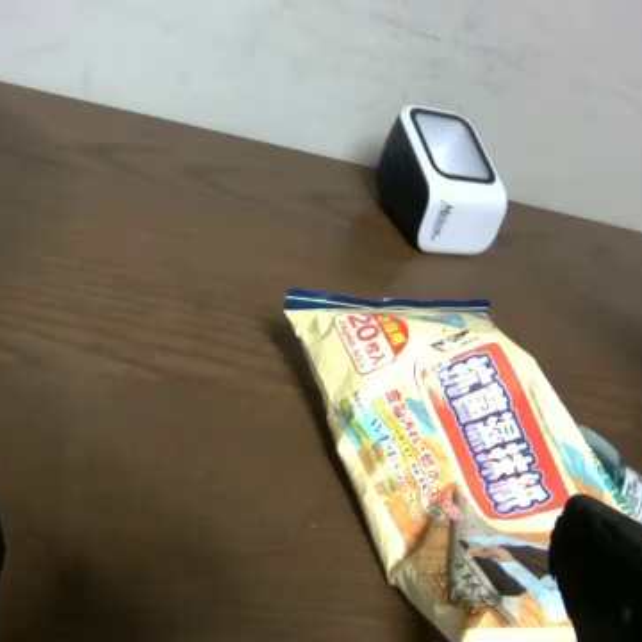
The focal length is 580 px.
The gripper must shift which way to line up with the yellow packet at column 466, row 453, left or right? Easy: right.
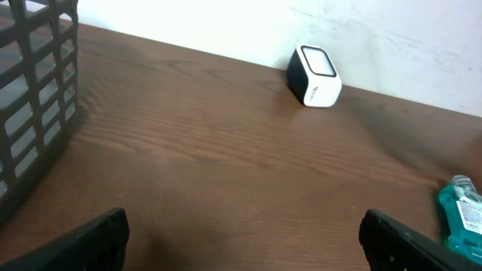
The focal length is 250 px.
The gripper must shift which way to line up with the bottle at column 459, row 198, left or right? Easy: right.
